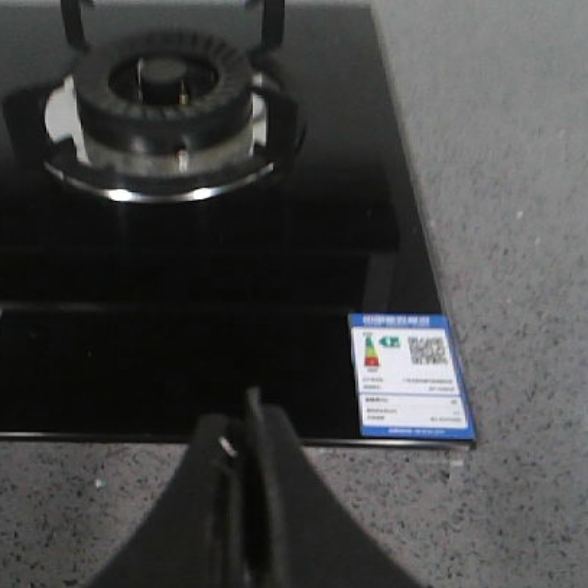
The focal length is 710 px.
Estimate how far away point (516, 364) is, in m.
0.326
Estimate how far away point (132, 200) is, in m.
0.397
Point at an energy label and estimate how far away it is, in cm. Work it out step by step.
Location: (409, 376)
Edge pixels: (355, 383), (461, 374)
Span in pixels = √((461 − 355)² + (383 − 374)²) = 106 px
True span ≈ 4.7 cm
Depth = focal length × true span ÷ span in pixels = 710 × 4.7 ÷ 106 = 31.5 cm
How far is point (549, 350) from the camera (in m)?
0.331
